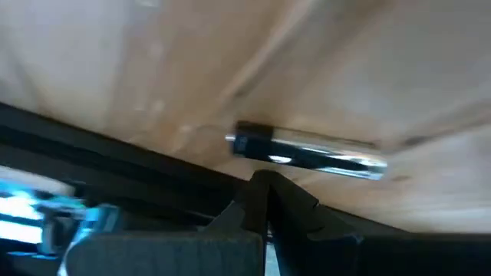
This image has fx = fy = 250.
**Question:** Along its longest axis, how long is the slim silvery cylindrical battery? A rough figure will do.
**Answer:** about 52 millimeters

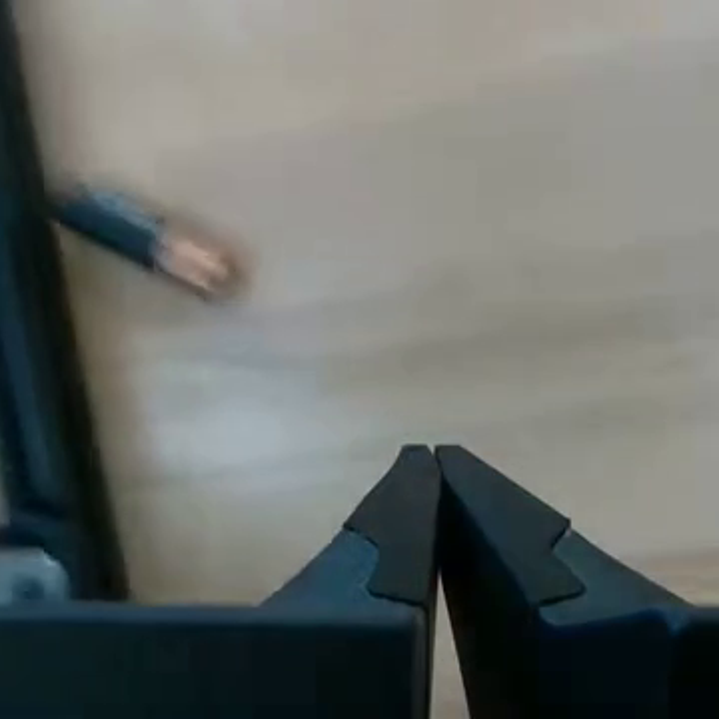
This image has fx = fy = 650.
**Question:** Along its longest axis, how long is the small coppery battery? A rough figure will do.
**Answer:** about 54 millimeters

